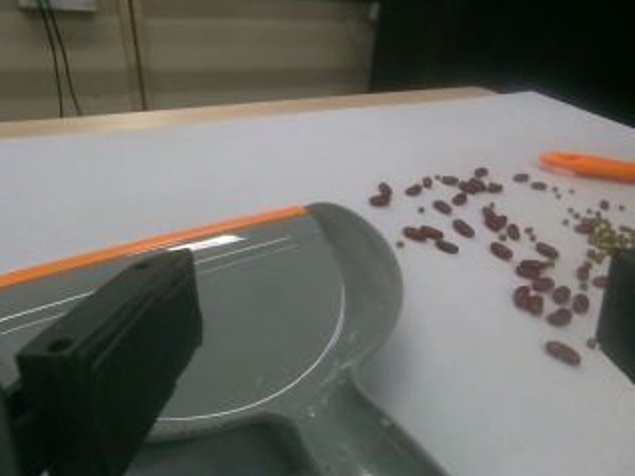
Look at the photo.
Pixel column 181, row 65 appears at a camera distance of 143 centimetres.
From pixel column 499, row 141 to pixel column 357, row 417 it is 38 centimetres.
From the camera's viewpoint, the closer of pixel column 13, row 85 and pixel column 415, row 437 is pixel column 415, row 437.
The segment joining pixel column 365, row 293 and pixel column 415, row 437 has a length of 8 centimetres.
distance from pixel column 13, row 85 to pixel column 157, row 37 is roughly 40 centimetres
